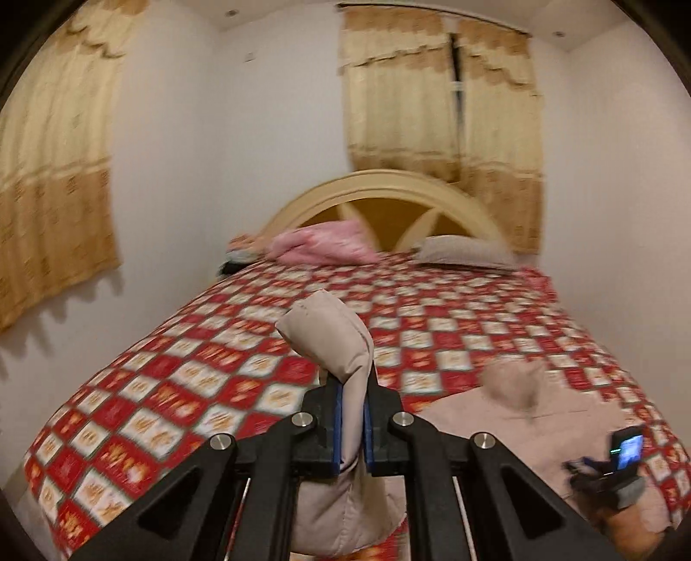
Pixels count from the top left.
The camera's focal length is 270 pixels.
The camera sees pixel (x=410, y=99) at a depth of 5 ft.
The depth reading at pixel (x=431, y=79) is 4 ft.
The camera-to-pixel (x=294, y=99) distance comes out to 5 ft.
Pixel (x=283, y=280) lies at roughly 4 ft from the camera.
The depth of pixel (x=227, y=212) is 6 ft.
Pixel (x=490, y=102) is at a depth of 4 ft.
